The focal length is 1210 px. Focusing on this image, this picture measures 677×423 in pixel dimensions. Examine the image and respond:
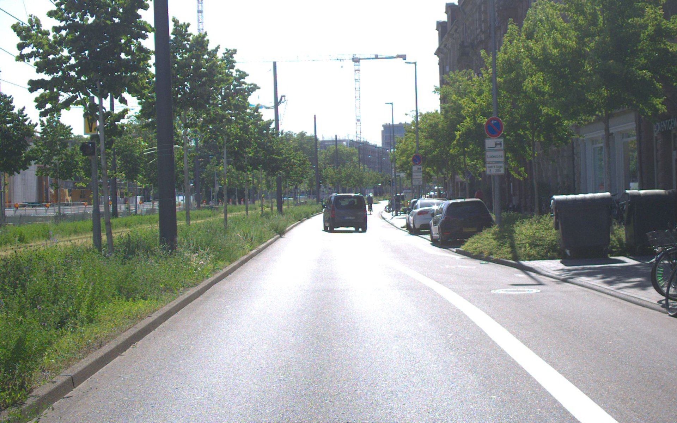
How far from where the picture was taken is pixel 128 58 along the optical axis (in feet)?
62.0

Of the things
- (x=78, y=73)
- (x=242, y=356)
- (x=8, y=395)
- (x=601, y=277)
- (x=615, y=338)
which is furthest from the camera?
(x=601, y=277)

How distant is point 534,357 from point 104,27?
31.9 feet

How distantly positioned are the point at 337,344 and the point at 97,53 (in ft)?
26.2

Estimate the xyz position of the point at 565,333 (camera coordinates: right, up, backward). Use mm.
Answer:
(2556, -1394, -13453)

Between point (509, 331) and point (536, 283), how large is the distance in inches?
307

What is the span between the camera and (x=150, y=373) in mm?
10557

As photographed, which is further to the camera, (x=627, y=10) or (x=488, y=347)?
(x=627, y=10)

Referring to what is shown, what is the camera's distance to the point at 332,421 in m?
8.40

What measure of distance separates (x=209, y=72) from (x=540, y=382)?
19074mm

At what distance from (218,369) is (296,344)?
1.80 metres

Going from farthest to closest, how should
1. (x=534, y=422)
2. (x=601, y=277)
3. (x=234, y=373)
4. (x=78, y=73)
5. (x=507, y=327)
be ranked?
(x=601, y=277), (x=78, y=73), (x=507, y=327), (x=234, y=373), (x=534, y=422)

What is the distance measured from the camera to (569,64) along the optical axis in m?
29.3

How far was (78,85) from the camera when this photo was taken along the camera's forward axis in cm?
1903

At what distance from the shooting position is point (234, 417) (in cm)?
850

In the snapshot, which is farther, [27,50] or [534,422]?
[27,50]

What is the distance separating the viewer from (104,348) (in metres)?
11.4

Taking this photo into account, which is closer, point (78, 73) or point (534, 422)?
point (534, 422)

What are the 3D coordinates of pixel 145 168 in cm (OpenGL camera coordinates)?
(-1236, 250, -7824)

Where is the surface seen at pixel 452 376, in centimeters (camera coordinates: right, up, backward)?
(100, -145, -1040)

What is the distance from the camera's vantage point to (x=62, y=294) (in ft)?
41.2

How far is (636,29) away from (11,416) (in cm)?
2124

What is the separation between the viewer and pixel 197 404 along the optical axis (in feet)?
30.0
